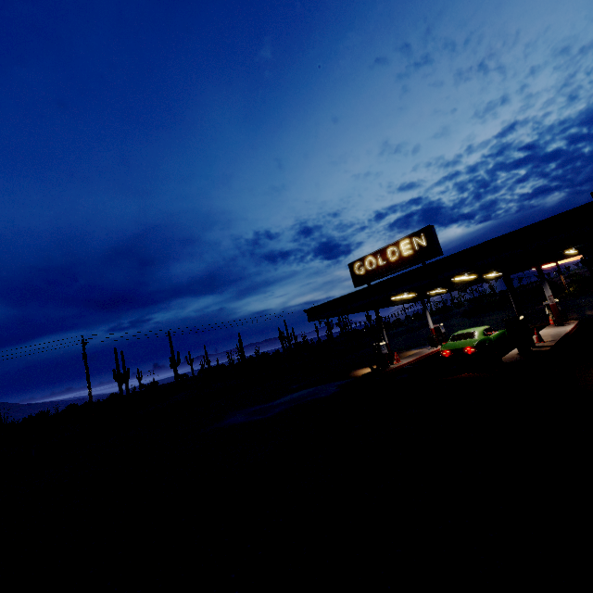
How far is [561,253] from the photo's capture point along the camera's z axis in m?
17.5

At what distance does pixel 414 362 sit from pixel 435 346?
4390mm

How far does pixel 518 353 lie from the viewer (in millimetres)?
12633

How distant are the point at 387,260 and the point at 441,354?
5524mm

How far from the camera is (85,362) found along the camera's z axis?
29250mm

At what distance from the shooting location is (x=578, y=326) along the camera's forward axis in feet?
55.8

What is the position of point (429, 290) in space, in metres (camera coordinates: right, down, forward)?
(9.12, -0.41, 20.33)

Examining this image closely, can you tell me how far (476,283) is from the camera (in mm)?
23188

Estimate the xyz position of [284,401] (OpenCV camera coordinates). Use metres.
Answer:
(-0.63, 5.70, 16.08)

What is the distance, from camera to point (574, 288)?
117 feet

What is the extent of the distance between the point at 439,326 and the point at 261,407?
15.2 meters

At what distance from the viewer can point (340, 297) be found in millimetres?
16297

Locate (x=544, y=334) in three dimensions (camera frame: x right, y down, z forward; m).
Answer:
(13.48, 2.04, 16.12)

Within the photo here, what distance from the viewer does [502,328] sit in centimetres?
2500

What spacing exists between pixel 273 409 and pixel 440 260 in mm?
10385

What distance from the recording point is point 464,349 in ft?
45.0
